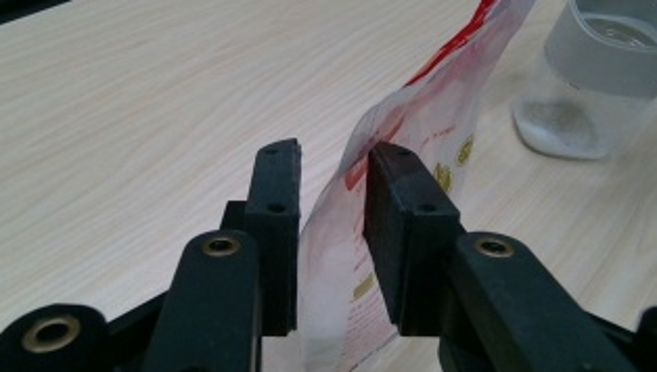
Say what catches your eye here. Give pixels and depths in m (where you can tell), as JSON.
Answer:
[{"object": "pouch", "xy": [429, 122], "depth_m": 0.141}, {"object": "clear jar", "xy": [609, 76]}]

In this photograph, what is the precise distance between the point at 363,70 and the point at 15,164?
293 mm

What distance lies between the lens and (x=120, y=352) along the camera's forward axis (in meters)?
0.065

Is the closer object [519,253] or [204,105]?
[519,253]

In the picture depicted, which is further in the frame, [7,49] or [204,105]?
[7,49]

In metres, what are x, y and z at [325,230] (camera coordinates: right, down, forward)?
(-0.001, 0.012, 0.118)

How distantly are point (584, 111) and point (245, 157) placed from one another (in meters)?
0.247

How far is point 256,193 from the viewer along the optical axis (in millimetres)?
89

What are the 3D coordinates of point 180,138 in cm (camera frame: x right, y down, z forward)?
(-11.4, -3.6, 34.5)

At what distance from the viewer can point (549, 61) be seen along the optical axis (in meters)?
0.330

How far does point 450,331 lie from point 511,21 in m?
0.105

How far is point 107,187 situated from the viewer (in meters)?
0.311

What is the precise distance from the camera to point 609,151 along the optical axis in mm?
366

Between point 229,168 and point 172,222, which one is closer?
point 172,222

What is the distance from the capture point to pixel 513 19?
5.66 inches

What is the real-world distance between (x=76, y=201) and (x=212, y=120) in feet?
0.387

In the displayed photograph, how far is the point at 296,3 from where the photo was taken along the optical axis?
1.590 feet

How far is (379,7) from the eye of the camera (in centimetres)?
49.1
